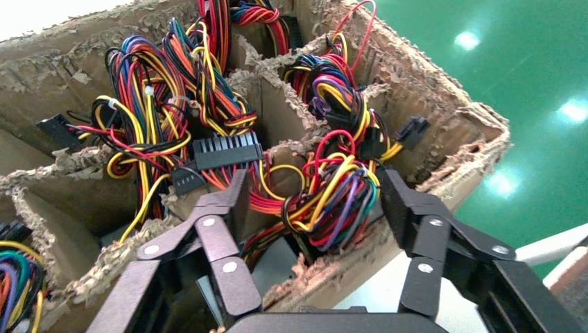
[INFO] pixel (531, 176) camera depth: 110.6 cm
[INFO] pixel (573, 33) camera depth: 141.4 cm
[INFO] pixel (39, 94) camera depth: 23.5 cm
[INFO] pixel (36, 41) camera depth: 21.4 cm
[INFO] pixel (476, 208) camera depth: 106.7 cm
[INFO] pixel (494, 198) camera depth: 108.1 cm
